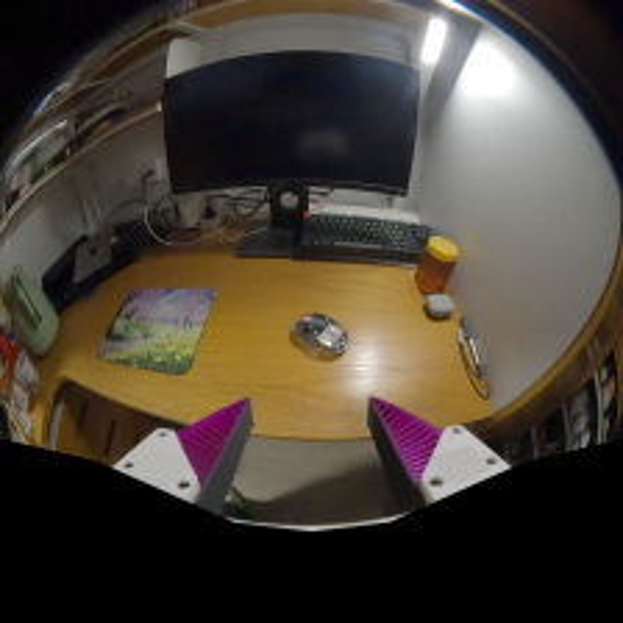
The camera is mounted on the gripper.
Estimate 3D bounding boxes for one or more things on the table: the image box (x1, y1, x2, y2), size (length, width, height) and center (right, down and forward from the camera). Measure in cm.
1. computer mouse: [289, 312, 348, 359], [9.1, 6.8, 2.9], [1.6, 4.7, 42.0] cm

